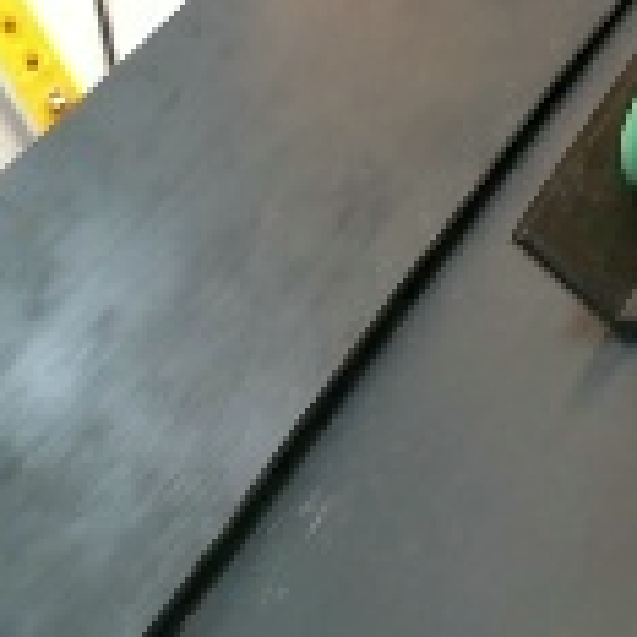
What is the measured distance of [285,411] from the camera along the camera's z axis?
377 mm

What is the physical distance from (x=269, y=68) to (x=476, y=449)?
24.2 cm

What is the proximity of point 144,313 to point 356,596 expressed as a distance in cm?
17.2

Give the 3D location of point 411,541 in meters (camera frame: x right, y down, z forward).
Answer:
(0.030, 0.052, 0.276)

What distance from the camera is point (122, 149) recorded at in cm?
45.4

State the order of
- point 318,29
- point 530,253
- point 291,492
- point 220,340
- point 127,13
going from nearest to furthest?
1. point 530,253
2. point 291,492
3. point 220,340
4. point 318,29
5. point 127,13

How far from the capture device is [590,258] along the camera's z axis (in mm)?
264

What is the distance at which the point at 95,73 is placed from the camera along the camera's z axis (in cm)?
58.2

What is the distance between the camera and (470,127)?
0.433 metres

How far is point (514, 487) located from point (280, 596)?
10.0cm

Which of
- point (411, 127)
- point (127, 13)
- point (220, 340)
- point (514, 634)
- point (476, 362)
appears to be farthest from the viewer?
point (127, 13)

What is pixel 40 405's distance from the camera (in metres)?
0.394

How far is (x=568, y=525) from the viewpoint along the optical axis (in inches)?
8.91

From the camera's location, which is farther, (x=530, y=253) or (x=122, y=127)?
(x=122, y=127)

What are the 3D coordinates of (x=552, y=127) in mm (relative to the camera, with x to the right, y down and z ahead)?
(120, -73, 422)

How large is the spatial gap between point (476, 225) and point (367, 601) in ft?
0.592

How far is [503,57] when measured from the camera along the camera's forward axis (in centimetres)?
45.2

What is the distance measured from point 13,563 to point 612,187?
0.841ft

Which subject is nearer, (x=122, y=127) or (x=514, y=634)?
(x=514, y=634)

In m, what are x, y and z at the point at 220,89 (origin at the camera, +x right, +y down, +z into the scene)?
(-0.052, -0.093, 0.464)

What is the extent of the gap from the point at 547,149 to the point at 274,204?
136 mm

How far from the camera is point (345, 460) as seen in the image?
347mm

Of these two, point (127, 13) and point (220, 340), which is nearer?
point (220, 340)
